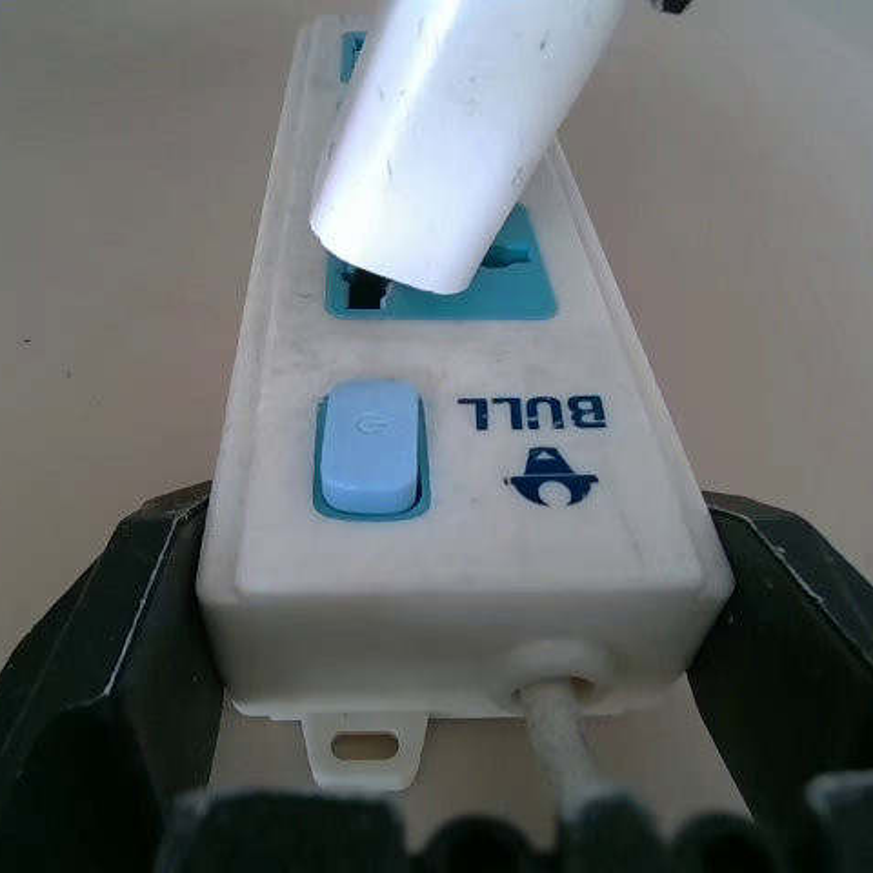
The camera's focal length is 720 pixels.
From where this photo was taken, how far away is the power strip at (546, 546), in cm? The power strip at (546, 546) sits about 7.3 centimeters away.
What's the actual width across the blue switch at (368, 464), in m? Around 0.010 meters, I'd say.
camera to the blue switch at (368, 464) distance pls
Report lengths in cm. It's roughly 7.5 centimeters from the lens.
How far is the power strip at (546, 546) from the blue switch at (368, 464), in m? Around 0.020 meters, point to point.
